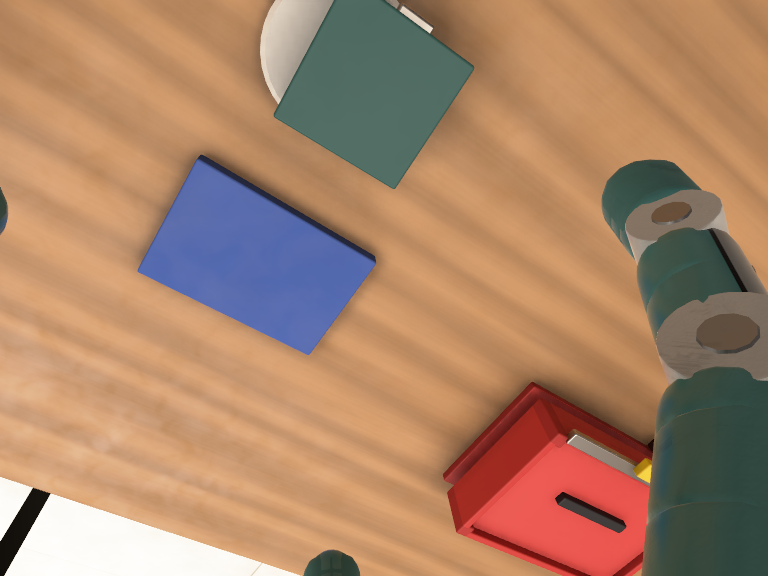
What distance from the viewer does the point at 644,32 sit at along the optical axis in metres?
0.390

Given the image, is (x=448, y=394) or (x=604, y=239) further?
(x=448, y=394)

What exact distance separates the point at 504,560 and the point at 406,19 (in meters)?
0.631

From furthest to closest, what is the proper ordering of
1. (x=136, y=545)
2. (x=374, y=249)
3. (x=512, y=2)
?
(x=136, y=545)
(x=374, y=249)
(x=512, y=2)

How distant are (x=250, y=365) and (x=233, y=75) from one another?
0.832ft

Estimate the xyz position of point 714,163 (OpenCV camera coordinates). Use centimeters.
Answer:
(27.4, -10.3, 44.4)

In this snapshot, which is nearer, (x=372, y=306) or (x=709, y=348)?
(x=709, y=348)

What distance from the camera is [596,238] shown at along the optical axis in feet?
1.533

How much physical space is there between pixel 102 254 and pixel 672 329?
450mm

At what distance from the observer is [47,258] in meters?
0.432

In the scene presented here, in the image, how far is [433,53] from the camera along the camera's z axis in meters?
0.323

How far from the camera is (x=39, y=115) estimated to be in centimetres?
38.1

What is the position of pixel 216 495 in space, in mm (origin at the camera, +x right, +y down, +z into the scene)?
(-180, 223, 574)

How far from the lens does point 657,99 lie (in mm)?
414

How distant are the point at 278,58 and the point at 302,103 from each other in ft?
0.198

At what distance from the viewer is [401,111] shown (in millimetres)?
338

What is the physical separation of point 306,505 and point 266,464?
0.076 metres

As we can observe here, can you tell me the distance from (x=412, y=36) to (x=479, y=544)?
58.0 centimetres

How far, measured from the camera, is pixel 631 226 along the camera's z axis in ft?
0.331

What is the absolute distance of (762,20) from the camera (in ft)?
1.291

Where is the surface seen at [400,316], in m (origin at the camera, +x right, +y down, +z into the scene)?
(0.015, 0.026, 0.488)

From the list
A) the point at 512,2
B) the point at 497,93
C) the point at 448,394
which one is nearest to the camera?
the point at 512,2

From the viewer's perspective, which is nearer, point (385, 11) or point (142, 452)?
point (385, 11)
